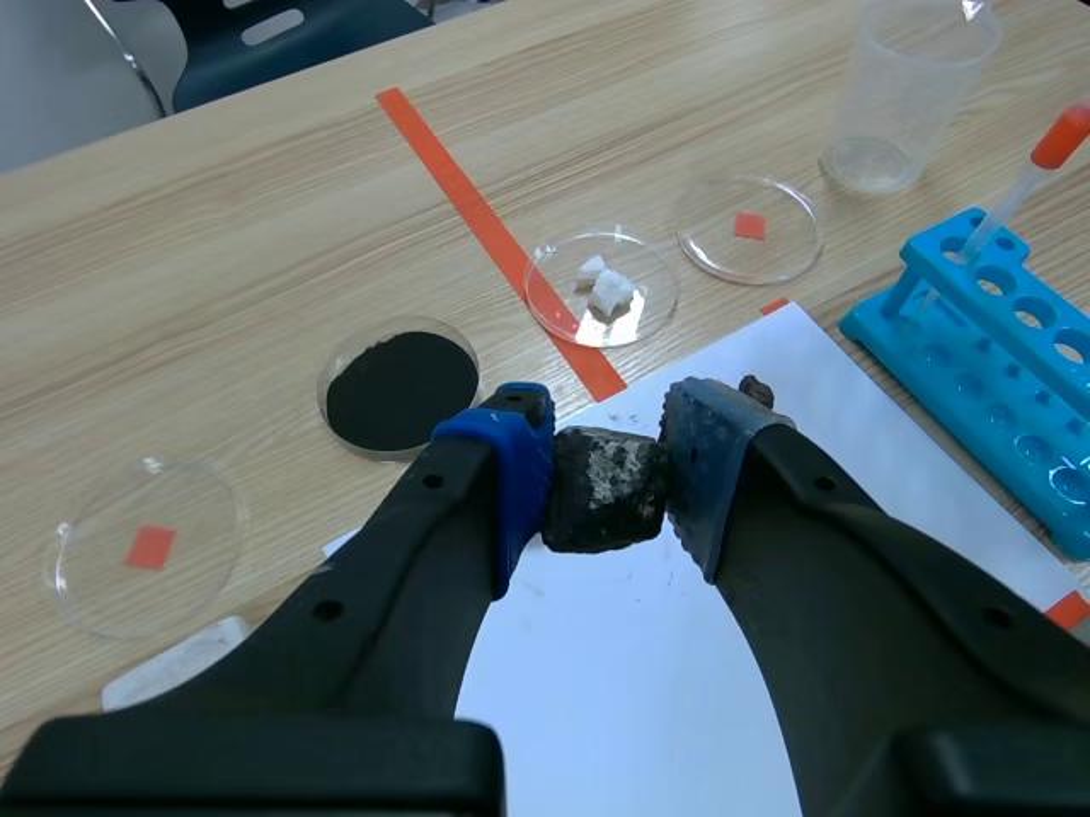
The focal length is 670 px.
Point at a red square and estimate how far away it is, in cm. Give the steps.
Position in the image: (154, 543)
Edge pixels: (144, 567), (158, 527)
Apparent size = √((158 - 144)² + (567 - 527)²) = 42 px
Real size ≈ 2.0 cm
Depth = focal length × real size / apparent size = 670 × 2.0 / 42 = 31.9 cm
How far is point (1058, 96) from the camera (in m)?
0.49
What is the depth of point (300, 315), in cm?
40.6
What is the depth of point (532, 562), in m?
0.32
